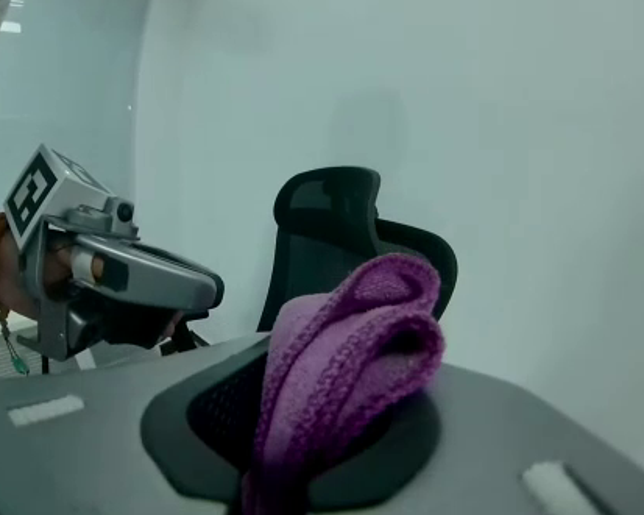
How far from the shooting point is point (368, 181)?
0.44 meters

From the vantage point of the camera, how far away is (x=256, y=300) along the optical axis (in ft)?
3.54

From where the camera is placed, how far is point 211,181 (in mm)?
1093

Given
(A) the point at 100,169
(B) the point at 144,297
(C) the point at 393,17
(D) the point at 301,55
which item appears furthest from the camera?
(A) the point at 100,169

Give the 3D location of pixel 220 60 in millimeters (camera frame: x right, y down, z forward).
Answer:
(-523, -1010, 886)

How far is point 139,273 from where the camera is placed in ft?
0.40

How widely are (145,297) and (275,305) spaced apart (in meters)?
0.60

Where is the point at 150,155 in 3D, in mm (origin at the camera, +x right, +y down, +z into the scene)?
(-1022, -575, 1099)

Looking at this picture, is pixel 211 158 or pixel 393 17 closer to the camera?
pixel 393 17

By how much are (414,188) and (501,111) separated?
0.34m

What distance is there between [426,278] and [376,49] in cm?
85.0

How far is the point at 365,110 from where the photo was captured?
656mm

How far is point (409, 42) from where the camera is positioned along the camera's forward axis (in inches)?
20.79

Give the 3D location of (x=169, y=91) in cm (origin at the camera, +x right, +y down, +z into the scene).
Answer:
(-95.9, -101.0, 106.0)

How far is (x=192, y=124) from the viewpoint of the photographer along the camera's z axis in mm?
1086

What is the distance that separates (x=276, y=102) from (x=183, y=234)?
1.00 meters

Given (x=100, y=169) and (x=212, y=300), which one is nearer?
(x=212, y=300)

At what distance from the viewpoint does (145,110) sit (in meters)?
0.99

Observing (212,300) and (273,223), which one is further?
(273,223)

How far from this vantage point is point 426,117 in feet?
1.92

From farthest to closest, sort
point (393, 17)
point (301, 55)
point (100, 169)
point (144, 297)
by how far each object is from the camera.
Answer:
point (100, 169), point (301, 55), point (393, 17), point (144, 297)

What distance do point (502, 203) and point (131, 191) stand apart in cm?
168.6

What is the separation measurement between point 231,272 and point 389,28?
122.0cm
